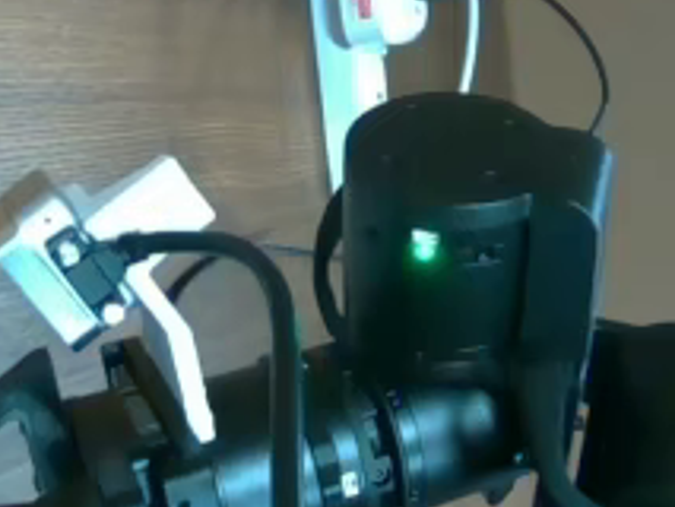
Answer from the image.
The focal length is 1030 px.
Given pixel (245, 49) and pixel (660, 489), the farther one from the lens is pixel (245, 49).
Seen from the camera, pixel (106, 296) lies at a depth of 26 cm.
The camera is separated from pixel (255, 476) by 27 cm.
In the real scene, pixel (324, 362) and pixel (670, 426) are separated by 10 cm, point to point.
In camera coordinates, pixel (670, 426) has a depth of 29 cm.
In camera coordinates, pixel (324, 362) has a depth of 30 cm.
